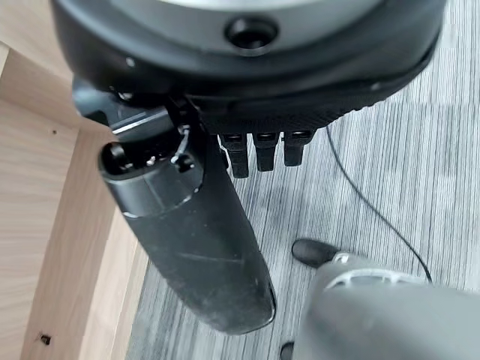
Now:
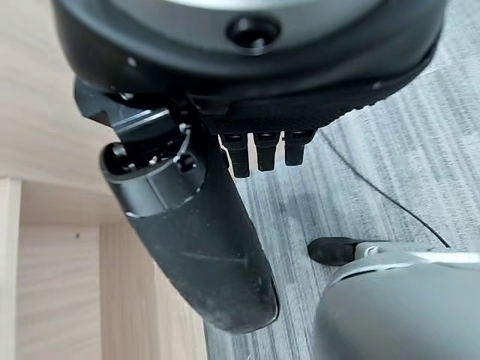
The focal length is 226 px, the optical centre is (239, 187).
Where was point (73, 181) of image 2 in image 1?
[62, 73]
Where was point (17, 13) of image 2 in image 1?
out of view
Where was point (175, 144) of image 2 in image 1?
on the gripper
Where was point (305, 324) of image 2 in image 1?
hidden
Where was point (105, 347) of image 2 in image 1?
[52, 244]
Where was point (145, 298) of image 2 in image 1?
[103, 214]
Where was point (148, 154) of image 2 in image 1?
on the gripper
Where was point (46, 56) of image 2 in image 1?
out of view
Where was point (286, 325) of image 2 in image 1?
hidden
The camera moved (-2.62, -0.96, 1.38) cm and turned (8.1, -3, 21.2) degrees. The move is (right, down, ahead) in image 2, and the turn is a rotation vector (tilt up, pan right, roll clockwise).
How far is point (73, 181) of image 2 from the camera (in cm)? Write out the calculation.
In image 1: (62, 73)
Lens distortion: small
Corrected for the turn = (62, 73) rotated by (-8.1, 3, -21.2) degrees = (65, 176)
Parallax in x = 65 - 73 = -8 px, too small to triangulate
Estimated depth ~ 37.3 cm
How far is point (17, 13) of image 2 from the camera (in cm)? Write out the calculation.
In image 1: out of view, so can't triangulate
Estimated depth ~ 16.0 cm
